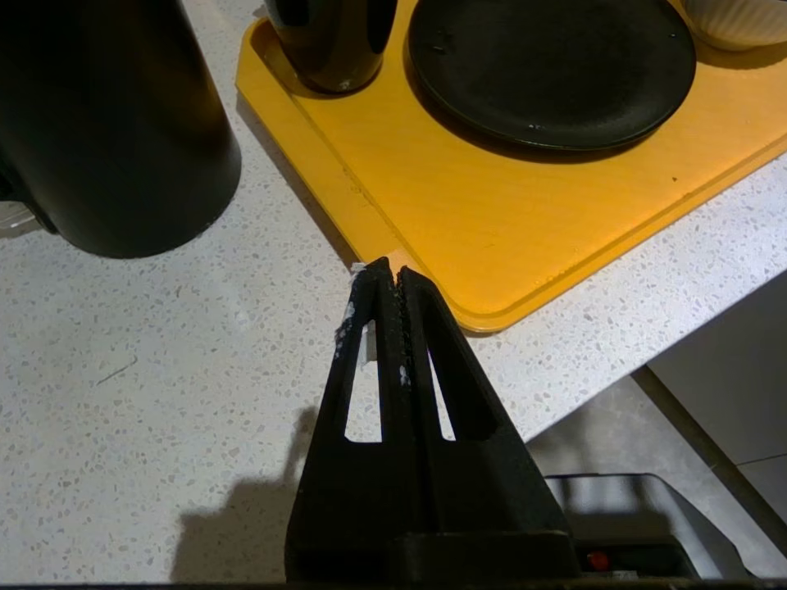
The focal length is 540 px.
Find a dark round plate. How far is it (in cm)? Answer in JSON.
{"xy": [561, 74], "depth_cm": 39.8}
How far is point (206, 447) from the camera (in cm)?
29.6
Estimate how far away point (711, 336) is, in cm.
91.4
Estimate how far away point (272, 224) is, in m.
0.360
